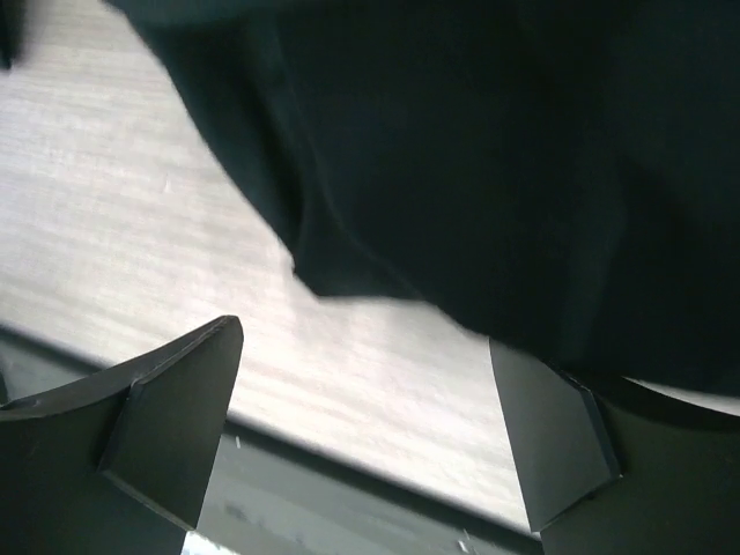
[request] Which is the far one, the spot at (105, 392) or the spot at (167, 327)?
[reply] spot at (167, 327)
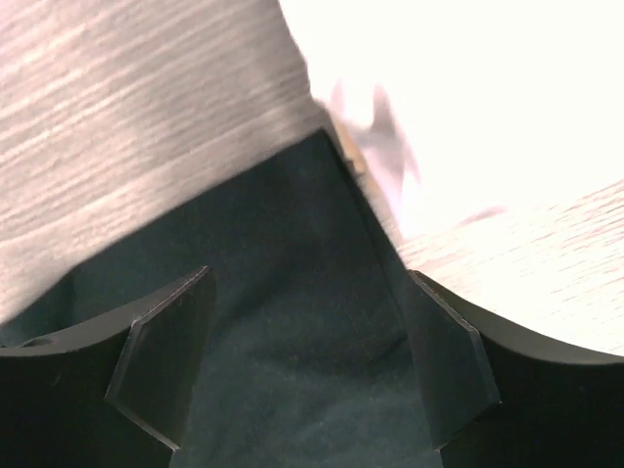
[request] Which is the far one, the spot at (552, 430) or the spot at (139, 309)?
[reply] spot at (139, 309)
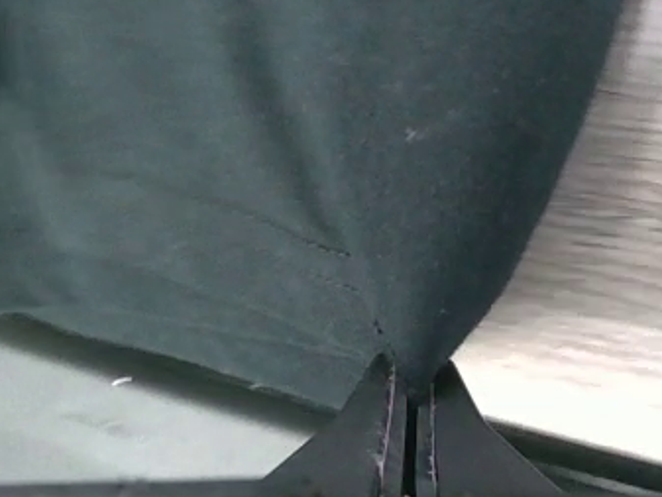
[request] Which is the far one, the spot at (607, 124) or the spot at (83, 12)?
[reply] spot at (83, 12)
